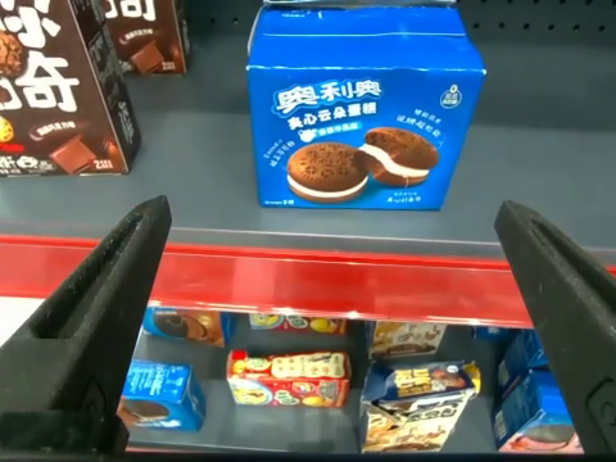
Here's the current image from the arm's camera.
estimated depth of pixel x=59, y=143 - 25.6 centimeters
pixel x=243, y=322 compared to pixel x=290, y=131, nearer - Pixel x=290, y=131
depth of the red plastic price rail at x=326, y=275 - 23.8 centimeters
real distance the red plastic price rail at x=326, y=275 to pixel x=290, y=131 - 8.2 centimeters
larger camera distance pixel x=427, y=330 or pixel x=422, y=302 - Pixel x=427, y=330
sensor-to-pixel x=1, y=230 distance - 24.1 centimeters
